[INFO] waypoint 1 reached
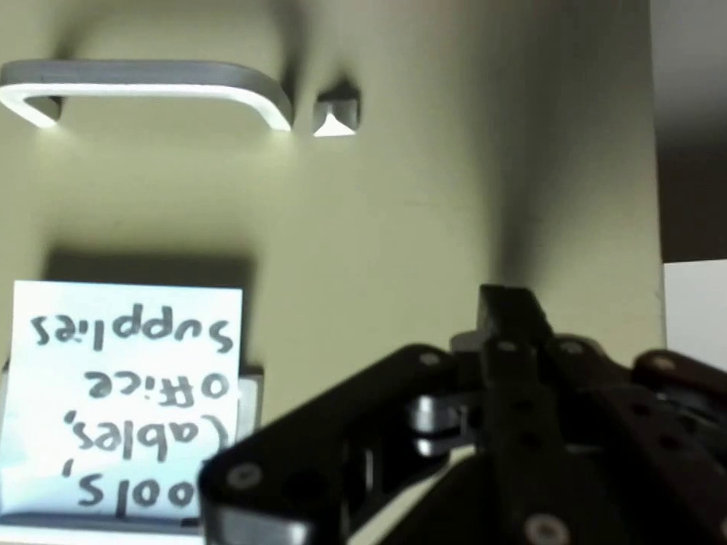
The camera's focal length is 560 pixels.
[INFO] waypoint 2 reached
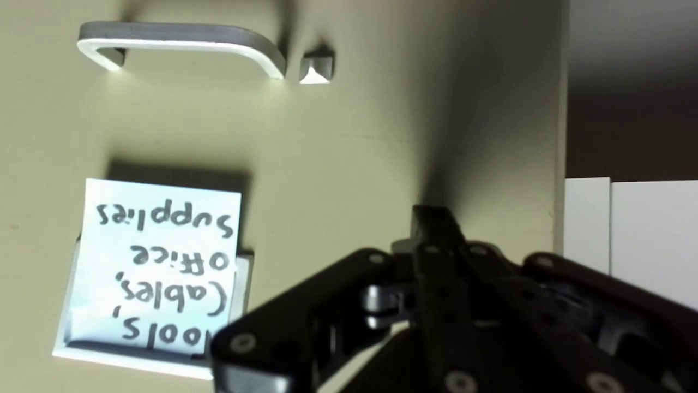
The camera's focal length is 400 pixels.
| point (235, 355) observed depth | 3.3 inches |
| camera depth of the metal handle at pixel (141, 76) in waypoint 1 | 8.0 inches |
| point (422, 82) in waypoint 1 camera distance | 9.1 inches |
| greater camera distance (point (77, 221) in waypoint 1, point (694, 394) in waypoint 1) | Point (77, 221) in waypoint 1 |
